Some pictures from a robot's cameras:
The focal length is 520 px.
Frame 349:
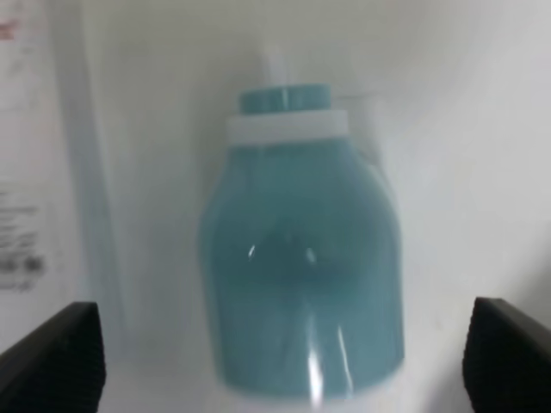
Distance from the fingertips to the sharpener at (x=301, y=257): 0.085 metres.
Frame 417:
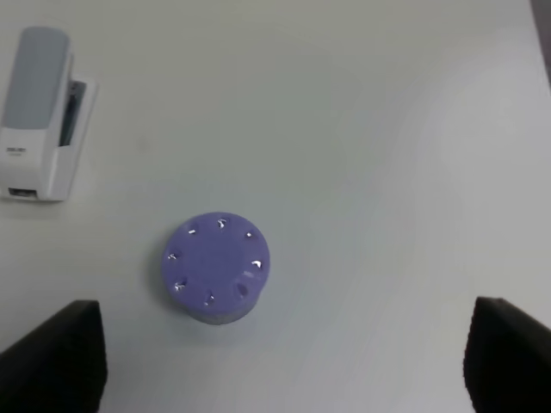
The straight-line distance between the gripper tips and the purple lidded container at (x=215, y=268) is 0.245 metres.
